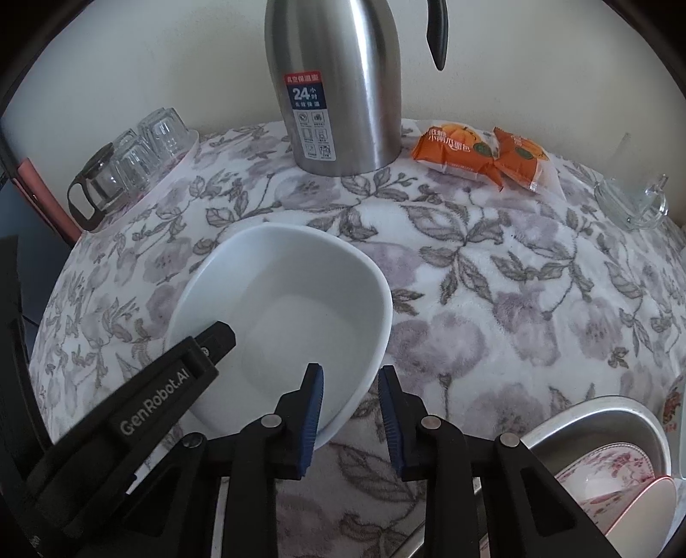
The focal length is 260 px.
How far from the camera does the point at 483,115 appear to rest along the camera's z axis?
0.918 ft

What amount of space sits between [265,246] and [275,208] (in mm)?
107

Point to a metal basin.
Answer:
(600, 412)

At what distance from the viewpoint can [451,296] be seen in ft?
0.578

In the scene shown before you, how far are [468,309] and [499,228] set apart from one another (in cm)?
8.5

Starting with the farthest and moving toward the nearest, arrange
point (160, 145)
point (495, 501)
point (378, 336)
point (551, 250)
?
point (160, 145), point (551, 250), point (378, 336), point (495, 501)

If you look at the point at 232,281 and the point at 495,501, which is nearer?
the point at 495,501

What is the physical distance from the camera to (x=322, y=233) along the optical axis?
135 mm

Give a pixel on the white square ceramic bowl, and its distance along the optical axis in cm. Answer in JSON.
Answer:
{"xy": [292, 309], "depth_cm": 17.8}

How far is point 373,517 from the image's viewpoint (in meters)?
0.118

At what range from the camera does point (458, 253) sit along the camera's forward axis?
7.40 inches

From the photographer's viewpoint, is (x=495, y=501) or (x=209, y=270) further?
(x=209, y=270)

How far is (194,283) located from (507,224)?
24.3cm

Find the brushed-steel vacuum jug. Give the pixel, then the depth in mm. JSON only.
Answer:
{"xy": [339, 86], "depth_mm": 163}

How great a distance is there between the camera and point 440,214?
0.667 ft

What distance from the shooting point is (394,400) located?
0.087m

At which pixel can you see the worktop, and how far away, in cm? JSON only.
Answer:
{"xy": [493, 301], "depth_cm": 17.1}

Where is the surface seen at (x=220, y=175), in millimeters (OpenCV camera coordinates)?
(-165, -164, 284)

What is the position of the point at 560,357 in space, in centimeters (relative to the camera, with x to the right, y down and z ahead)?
(15.7, 4.0, 14.5)

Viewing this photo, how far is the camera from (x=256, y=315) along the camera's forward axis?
17.5 centimetres

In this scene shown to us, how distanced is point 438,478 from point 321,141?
258 mm
